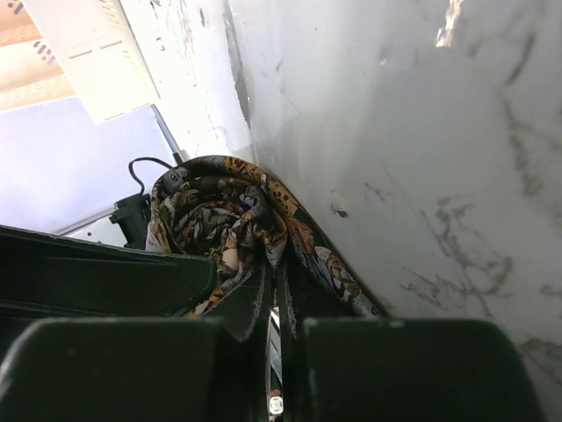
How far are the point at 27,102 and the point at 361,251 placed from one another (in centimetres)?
62.7

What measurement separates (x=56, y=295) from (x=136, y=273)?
1.05 inches

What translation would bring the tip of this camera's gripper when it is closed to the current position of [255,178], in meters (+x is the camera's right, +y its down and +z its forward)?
(-0.007, -0.033, -0.021)

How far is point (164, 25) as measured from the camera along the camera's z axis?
0.192 meters

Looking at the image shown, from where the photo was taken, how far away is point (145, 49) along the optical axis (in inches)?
13.77

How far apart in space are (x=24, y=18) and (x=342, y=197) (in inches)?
26.51

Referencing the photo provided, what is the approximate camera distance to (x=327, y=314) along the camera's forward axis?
0.082 m

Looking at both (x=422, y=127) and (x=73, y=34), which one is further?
(x=73, y=34)

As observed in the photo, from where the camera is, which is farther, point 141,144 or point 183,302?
point 141,144

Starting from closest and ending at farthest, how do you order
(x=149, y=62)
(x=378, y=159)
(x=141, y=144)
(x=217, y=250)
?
(x=378, y=159) → (x=217, y=250) → (x=149, y=62) → (x=141, y=144)

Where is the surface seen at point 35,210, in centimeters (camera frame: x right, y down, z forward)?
(-57.4, -0.3, 80.0)

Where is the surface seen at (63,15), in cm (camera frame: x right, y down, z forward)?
(-22.9, -20.9, 36.1)

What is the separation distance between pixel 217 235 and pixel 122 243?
0.417 metres

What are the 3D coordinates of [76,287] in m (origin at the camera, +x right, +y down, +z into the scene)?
(-0.069, 0.026, 0.116)

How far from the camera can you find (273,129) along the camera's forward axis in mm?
103

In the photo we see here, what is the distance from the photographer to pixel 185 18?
0.462ft

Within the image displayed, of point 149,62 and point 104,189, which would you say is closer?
point 149,62

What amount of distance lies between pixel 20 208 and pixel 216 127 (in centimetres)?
81.9

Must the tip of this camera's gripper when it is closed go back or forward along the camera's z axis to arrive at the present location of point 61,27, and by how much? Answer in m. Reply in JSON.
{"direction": "forward", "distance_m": 0.217}

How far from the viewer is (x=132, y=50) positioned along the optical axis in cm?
41.2

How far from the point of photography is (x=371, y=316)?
0.280 feet

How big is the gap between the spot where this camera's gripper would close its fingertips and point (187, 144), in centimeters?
28.2

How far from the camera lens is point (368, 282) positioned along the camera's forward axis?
0.089 m

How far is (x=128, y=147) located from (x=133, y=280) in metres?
0.783

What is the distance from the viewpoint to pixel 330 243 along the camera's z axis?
0.333 feet

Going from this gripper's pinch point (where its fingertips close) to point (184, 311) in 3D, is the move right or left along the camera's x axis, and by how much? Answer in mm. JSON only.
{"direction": "left", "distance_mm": 29}

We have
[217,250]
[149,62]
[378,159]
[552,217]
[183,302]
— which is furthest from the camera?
[149,62]
